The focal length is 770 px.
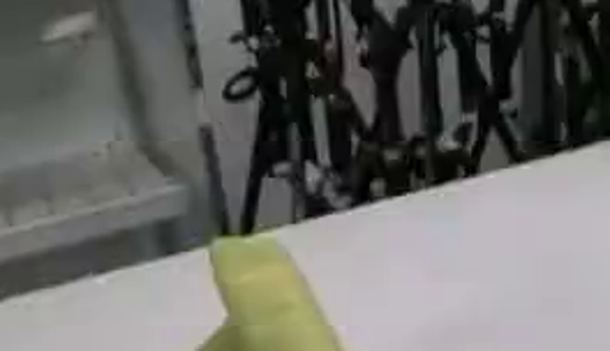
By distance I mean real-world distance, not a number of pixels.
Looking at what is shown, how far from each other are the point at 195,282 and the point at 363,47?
87.6 centimetres

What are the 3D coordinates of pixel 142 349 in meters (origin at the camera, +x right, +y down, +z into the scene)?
(-0.100, 0.106, 0.455)

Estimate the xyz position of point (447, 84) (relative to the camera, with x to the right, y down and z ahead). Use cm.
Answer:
(27.7, -17.6, 153.1)

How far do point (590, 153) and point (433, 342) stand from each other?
1.251ft

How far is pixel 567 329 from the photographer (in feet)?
1.33

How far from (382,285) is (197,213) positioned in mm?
587

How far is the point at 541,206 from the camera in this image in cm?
60.0

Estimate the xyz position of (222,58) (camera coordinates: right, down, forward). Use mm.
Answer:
(-164, -228, 1530)

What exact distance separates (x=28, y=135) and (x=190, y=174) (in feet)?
1.35

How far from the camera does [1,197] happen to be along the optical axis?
118.8cm

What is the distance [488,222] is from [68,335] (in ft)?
1.04

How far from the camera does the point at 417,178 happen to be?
136.7 cm

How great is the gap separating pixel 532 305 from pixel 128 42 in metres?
1.06

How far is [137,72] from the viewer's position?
135.1 centimetres

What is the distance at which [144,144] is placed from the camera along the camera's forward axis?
1368mm

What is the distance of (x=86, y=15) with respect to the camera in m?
1.33

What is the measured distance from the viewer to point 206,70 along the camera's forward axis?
5.028 feet

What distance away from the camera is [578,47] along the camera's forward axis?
1.43 m
